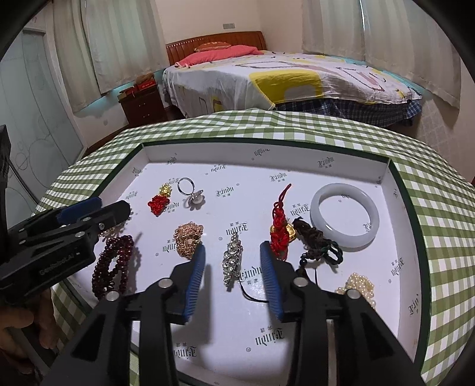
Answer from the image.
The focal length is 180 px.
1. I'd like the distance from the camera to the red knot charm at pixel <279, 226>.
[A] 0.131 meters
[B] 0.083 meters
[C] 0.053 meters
A
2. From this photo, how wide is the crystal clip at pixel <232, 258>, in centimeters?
1.4 centimeters
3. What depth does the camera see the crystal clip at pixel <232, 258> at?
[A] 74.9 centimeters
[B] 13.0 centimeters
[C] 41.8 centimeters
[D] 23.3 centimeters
B
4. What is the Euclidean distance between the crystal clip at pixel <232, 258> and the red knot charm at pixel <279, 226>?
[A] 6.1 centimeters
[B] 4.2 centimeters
B
